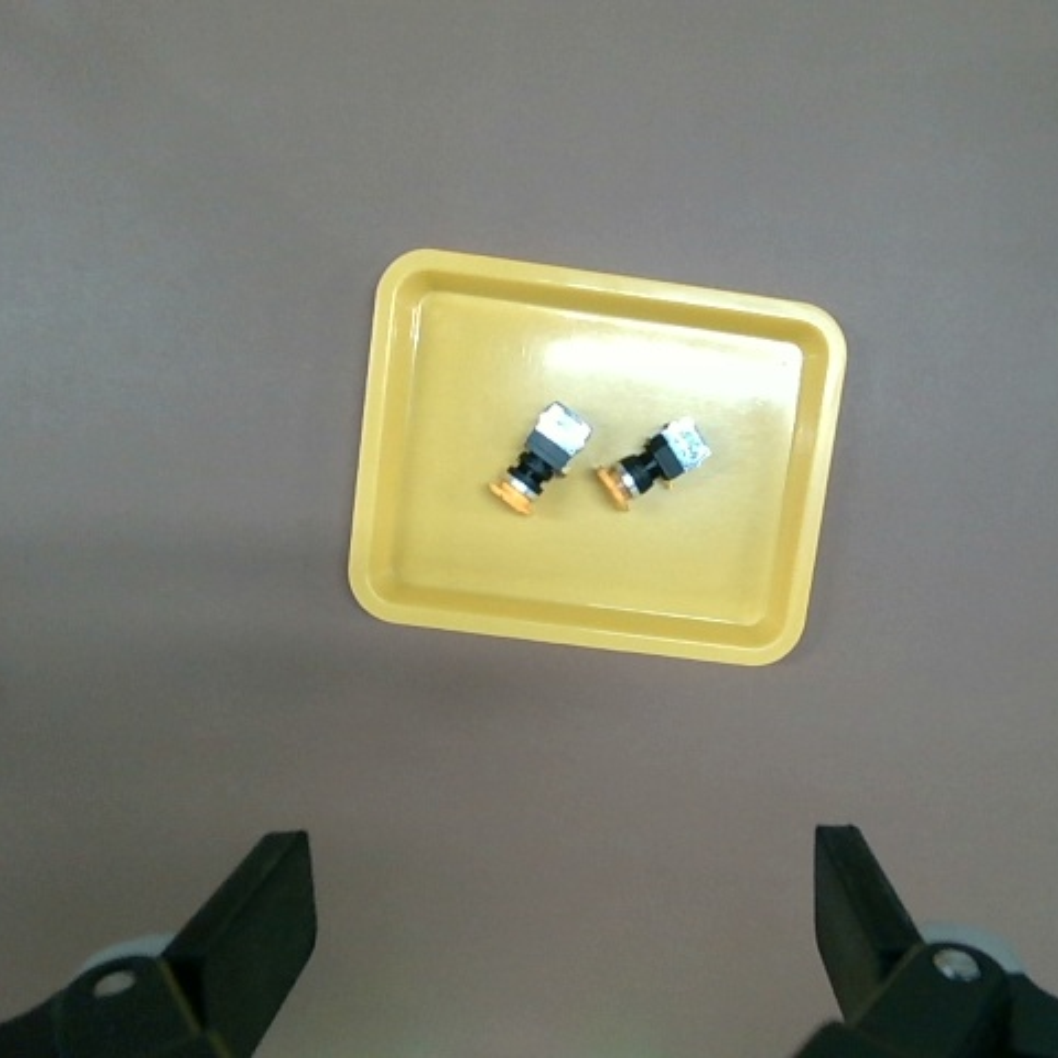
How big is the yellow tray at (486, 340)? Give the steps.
True span ≈ 33.1 cm
Opposite edges: (364, 429), (822, 491)
Span in the image = sqrt((822 - 364)^2 + (491 - 429)^2) = 462 px
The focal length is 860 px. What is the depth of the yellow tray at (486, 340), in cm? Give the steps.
Distance = focal length * true span / span in the image = 860 * 33.1 / 462 = 61.6 cm
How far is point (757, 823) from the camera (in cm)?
66.7
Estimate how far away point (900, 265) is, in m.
0.63
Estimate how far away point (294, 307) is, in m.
0.61
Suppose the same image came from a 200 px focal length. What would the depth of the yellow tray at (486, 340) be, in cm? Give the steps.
Distance = focal length * true span / span in the image = 200 * 33.1 / 462 = 14.3 cm
